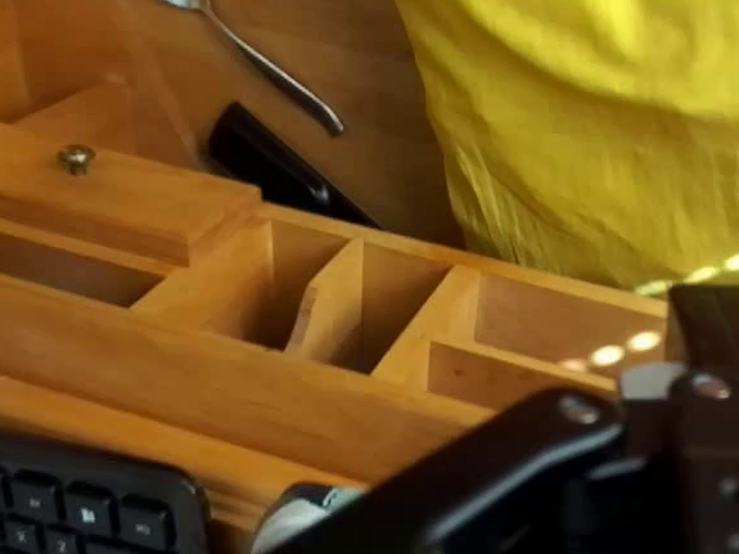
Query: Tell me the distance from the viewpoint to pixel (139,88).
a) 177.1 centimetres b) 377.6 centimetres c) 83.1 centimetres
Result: c) 83.1 centimetres
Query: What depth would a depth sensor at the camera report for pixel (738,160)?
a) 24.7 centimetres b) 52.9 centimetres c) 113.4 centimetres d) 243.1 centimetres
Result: b) 52.9 centimetres
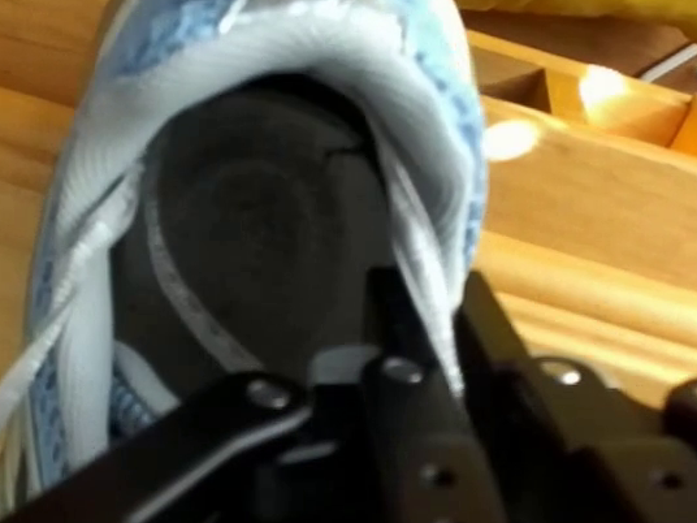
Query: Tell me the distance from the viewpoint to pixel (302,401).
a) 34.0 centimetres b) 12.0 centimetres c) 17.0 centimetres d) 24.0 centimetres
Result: b) 12.0 centimetres
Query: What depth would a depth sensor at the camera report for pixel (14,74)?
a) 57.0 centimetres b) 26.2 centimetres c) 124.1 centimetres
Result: b) 26.2 centimetres
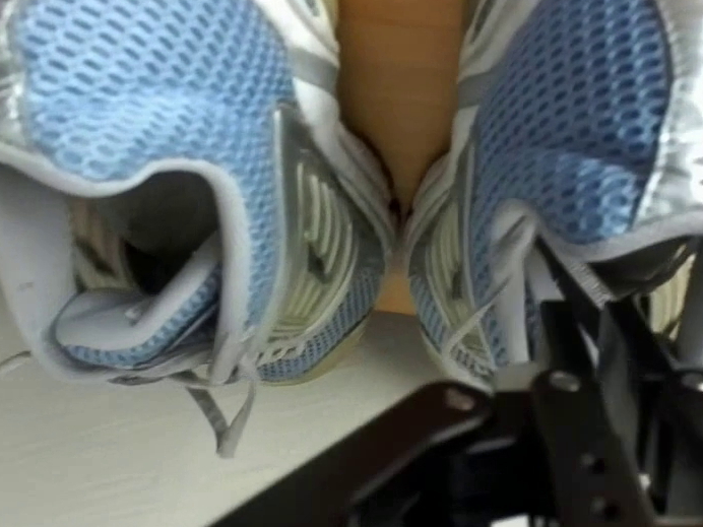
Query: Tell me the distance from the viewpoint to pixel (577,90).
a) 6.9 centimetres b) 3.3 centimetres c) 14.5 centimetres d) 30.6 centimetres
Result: c) 14.5 centimetres
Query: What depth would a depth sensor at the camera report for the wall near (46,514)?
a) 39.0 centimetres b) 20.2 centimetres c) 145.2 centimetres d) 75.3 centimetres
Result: a) 39.0 centimetres
